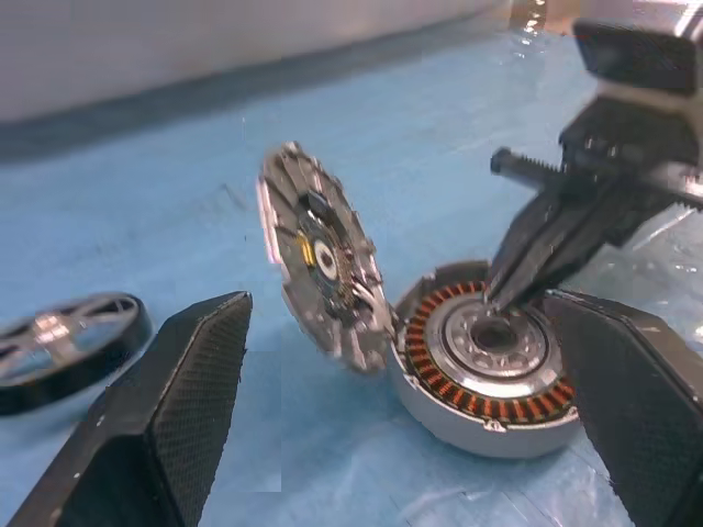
spatial distance the surface at (558, 246) to the surface at (226, 354): 0.142 meters
depth of the surface at (593, 491): 0.172 meters
range to the surface at (649, 92): 0.167 meters
the surface at (591, 112) depth (from camera): 0.187 meters
the surface at (558, 246) depth estimate: 0.175 meters
